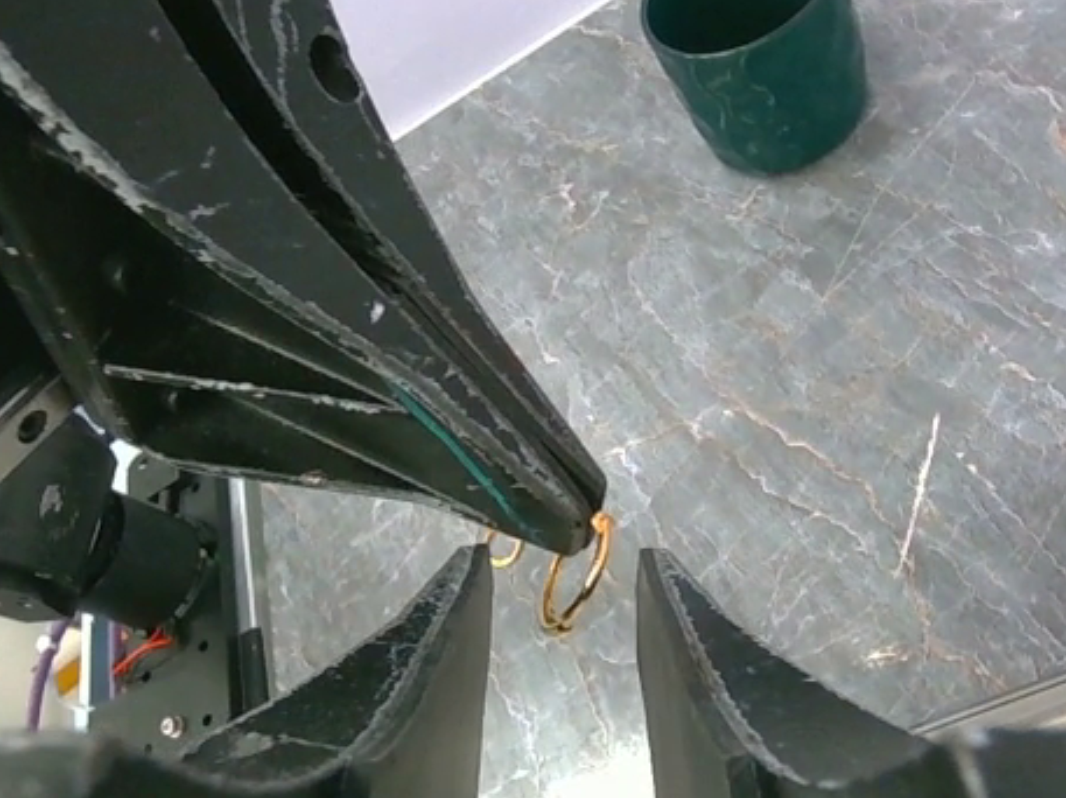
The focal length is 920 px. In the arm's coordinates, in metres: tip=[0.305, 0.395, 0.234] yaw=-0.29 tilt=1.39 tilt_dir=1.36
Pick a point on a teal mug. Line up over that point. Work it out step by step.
Teal mug: pixel (749, 12)
Spot straight below the gripper: (565, 568)
Gap right in the image ≈ 0.022 m
Gap up in the image ≈ 0.340 m
Image right, in the arm's axes = (cos(yaw), sin(yaw)) = (cos(-0.29), sin(-0.29)) = (0.958, -0.286)
Image up, in the arm's axes = (-sin(yaw), cos(yaw)) = (0.286, 0.958)
Move = gap right × image right + gap up × image up = 0.022 × (0.958, -0.286) + 0.340 × (0.286, 0.958) = (0.118, 0.319) m
Goal = tip + move = (0.305, 0.395) + (0.118, 0.319) = (0.423, 0.714) m
Length of the move = √(0.118² + 0.319²) = 0.340 m
Lined up to begin with (within 0.02 m)? 0.340 ≥ 0.02, so no
